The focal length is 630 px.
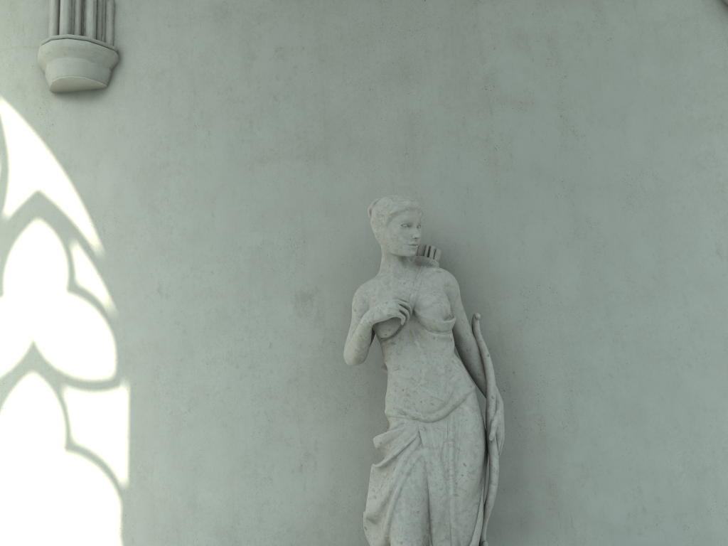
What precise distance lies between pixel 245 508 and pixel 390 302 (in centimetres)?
166

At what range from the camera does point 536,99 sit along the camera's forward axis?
4078 mm

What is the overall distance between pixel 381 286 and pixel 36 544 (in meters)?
2.71

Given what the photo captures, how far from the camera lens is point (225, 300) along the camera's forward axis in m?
4.07

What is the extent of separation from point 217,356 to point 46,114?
2.13 metres

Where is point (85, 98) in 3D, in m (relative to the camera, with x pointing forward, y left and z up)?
(4.41, 1.95, 1.22)

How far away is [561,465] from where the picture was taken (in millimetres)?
3701

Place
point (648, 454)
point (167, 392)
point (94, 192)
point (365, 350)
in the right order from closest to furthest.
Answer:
point (365, 350), point (648, 454), point (167, 392), point (94, 192)

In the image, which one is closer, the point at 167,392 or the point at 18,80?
the point at 167,392

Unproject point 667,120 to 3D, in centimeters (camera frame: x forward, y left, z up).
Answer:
(397, -191, 96)

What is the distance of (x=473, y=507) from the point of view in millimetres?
3260

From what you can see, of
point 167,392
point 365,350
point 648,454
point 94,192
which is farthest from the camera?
point 94,192

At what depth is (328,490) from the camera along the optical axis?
3.81 m

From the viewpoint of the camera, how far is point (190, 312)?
4074mm

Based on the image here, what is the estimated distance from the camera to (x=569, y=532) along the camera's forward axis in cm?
363

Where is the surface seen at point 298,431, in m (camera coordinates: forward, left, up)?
(3.88, 0.40, -0.98)

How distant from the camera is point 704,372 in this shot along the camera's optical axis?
370cm

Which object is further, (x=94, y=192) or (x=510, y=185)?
(x=94, y=192)

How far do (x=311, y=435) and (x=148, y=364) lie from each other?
115cm

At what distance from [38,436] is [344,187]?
2.54 m

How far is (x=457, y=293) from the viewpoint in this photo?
3.56 m

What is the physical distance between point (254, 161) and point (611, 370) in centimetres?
261

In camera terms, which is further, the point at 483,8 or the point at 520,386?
the point at 483,8
